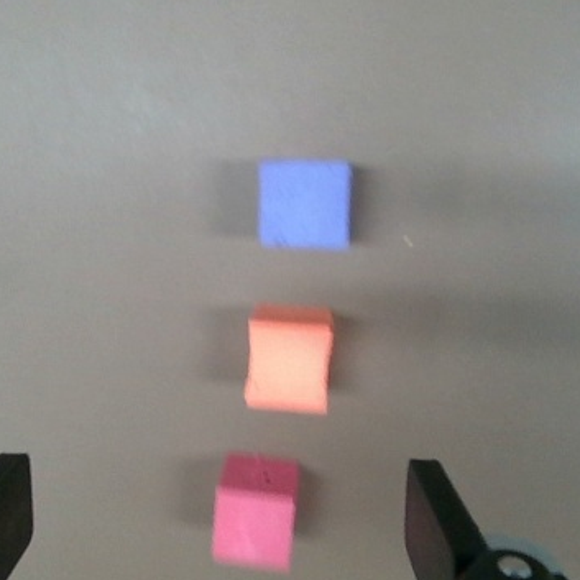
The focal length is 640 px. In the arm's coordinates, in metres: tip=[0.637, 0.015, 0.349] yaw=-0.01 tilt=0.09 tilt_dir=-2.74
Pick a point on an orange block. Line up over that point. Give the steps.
Orange block: at (290, 334)
Spot straight below the gripper: (284, 278)
Gap right in the picture: about 0.006 m
Gap up in the picture: about -0.031 m
Picture right, in the arm's axes = (cos(yaw), sin(yaw)) = (cos(-0.01), sin(-0.01)) = (1.000, -0.010)
Picture up, in the arm's axes = (-sin(yaw), cos(yaw)) = (0.010, 1.000)
Move = gap right * picture right + gap up * picture up = 0.006 * (1.000, -0.010) + (-0.031) * (0.010, 1.000) = (0.006, -0.031) m
Target = tip + move = (0.637, 0.015) + (0.006, -0.031) = (0.643, -0.016) m
Distance to move = sqrt(0.006^2 + (-0.031)^2) = 0.032 m
Lined up already (within 0.02 m)? 0.032 >= 0.02, so no
